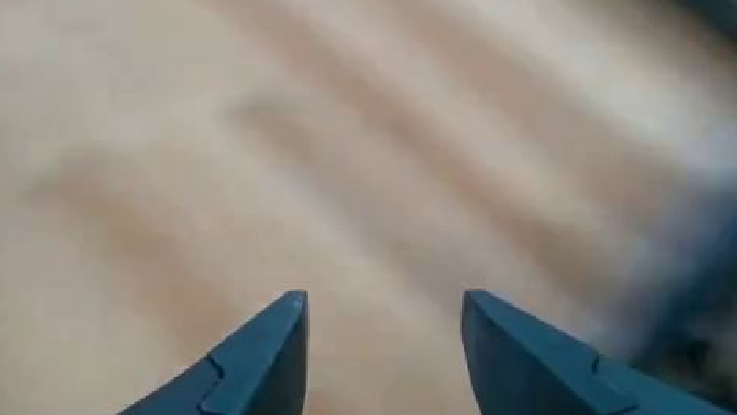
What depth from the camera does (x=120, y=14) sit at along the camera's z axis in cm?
26.1

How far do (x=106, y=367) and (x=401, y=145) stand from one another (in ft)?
0.566

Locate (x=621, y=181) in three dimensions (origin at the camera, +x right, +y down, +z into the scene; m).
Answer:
(0.119, -0.012, 0.246)

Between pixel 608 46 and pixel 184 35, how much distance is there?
214mm

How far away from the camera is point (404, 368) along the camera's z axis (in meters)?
0.227

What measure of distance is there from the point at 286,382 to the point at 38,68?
0.255 meters

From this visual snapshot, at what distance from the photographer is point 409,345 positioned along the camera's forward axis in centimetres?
22.9

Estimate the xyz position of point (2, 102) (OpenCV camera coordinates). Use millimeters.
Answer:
(-187, -53, 251)

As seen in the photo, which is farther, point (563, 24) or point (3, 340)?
point (563, 24)

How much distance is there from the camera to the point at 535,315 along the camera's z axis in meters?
0.233

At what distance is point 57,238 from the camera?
23.7 cm

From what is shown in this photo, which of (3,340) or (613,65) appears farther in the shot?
(613,65)

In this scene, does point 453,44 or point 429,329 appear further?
point 453,44

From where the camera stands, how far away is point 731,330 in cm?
23.2

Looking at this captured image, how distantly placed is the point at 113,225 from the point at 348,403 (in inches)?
5.46

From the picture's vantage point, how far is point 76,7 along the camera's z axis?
0.859ft

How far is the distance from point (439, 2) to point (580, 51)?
0.074m

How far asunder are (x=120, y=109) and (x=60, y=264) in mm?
82

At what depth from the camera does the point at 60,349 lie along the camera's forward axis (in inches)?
8.91

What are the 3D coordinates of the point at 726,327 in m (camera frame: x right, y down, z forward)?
(0.160, 0.054, 0.232)

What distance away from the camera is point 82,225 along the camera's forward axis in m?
0.238
